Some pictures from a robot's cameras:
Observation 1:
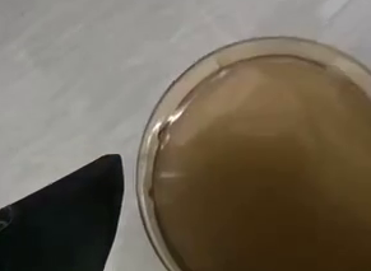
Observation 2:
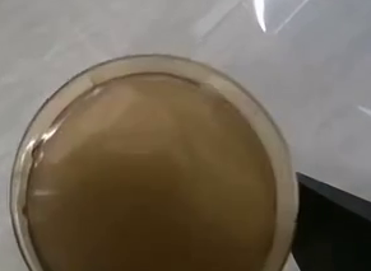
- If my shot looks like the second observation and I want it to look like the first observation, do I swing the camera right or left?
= left
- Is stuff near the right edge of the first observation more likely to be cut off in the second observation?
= no
